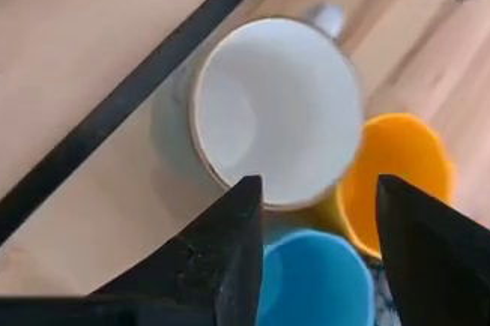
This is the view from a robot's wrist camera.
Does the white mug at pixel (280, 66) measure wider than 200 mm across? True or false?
false
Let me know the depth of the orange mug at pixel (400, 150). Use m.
0.326
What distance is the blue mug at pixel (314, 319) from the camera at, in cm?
29.6
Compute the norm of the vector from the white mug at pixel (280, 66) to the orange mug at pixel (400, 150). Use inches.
4.5
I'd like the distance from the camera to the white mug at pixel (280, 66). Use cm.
26.4
